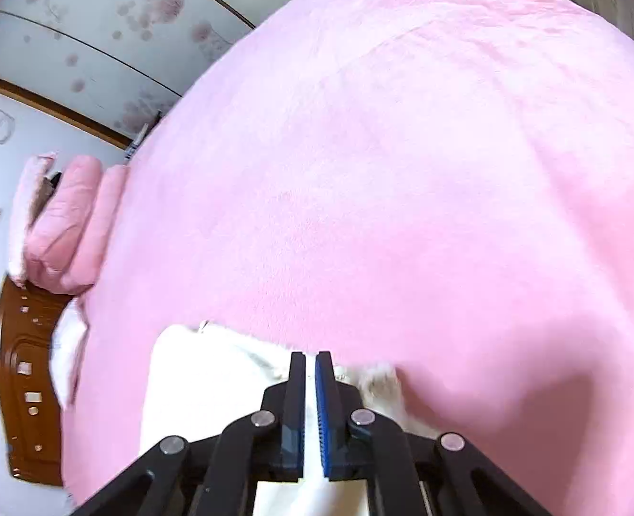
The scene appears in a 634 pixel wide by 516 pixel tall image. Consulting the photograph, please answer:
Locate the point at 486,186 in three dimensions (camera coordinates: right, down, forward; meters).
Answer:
(0.099, -0.044, 0.147)

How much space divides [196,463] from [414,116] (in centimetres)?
24.0

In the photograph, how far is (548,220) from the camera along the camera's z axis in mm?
118

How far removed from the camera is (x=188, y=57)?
1.389 meters

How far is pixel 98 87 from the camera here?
1.357 m

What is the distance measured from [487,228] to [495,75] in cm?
13.4

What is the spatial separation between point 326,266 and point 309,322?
0.039 meters

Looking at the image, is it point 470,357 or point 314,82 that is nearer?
point 470,357

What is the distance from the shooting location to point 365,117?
230 mm

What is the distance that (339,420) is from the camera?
7.6 cm

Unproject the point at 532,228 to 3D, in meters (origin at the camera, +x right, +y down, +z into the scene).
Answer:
(0.113, -0.018, 0.123)

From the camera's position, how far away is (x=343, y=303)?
0.588 ft

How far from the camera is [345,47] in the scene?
296mm

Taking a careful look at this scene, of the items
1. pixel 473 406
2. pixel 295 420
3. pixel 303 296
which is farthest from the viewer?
pixel 303 296

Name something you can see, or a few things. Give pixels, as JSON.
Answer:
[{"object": "garment", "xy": [200, 394]}, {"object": "wooden headboard", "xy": [24, 385]}]

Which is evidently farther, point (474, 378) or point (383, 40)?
point (383, 40)

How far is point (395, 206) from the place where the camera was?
182mm

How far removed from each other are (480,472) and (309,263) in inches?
6.74
